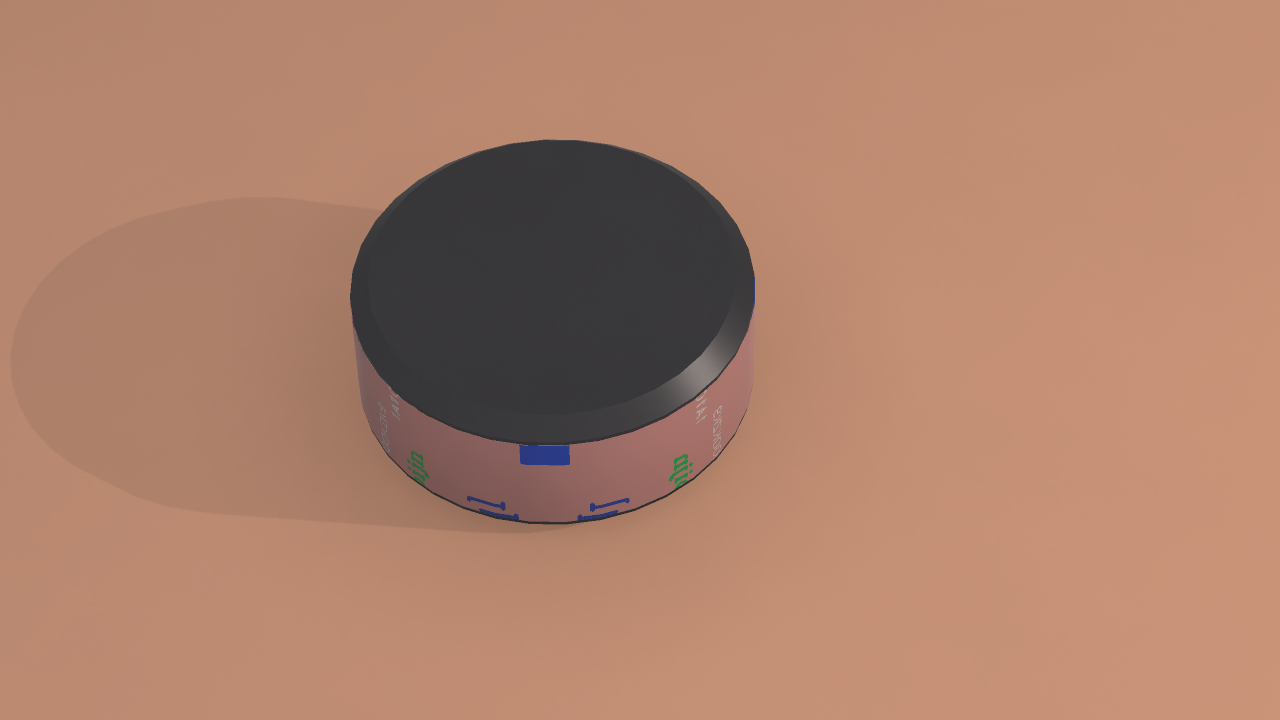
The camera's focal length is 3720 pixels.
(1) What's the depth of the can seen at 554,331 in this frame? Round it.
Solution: 77 cm
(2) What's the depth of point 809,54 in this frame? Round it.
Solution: 87 cm
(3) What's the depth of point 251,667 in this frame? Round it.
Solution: 76 cm
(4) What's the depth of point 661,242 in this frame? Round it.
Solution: 78 cm
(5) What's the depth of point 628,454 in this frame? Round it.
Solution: 76 cm
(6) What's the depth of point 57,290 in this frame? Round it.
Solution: 82 cm
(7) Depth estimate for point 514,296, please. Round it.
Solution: 77 cm
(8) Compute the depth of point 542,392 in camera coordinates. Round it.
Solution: 76 cm
